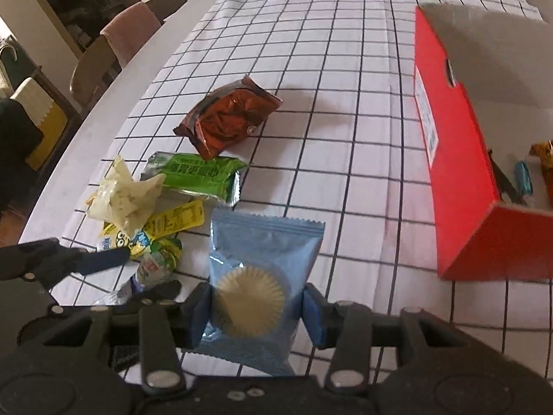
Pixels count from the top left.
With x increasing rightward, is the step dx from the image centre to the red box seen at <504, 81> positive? yes
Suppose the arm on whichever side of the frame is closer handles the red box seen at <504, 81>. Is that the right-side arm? yes
